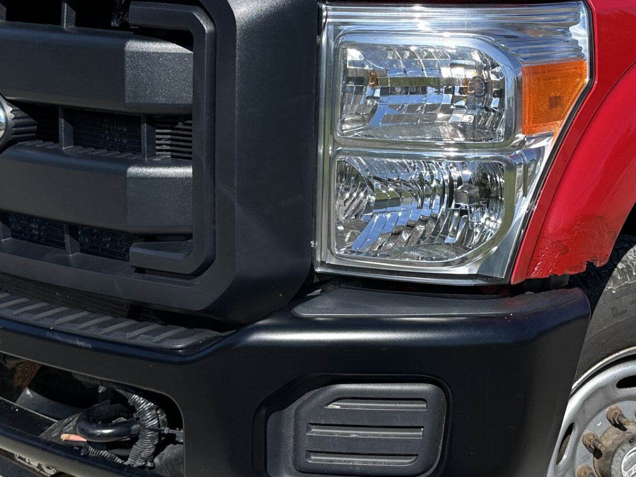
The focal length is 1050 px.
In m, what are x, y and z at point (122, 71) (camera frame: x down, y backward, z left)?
(-0.27, -1.73, 0.32)

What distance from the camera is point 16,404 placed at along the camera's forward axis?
2.11m

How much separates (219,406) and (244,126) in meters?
0.44

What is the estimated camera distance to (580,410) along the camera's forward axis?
2034 millimetres

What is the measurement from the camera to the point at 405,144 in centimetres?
166

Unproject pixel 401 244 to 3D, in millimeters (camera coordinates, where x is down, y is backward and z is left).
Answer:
(9, -1687, -135)

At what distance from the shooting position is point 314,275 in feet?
5.69

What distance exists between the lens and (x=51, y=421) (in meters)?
2.00

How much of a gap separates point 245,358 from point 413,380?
26cm

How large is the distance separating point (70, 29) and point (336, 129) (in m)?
0.52

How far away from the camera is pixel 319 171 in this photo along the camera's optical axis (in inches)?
66.5

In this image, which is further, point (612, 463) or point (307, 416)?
point (612, 463)

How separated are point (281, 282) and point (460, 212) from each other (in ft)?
1.01

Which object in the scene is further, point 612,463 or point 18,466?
point 18,466

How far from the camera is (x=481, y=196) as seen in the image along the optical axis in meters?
1.66

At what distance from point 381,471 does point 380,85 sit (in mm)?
622

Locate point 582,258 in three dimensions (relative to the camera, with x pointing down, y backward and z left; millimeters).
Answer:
(34, -1754, -448)

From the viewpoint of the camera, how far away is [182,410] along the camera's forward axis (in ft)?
5.65

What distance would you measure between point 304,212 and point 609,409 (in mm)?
823

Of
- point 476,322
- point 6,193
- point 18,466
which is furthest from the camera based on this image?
point 18,466

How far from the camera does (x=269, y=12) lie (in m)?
1.61

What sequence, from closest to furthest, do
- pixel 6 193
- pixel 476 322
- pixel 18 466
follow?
pixel 476 322
pixel 6 193
pixel 18 466

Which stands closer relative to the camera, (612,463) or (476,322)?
(476,322)
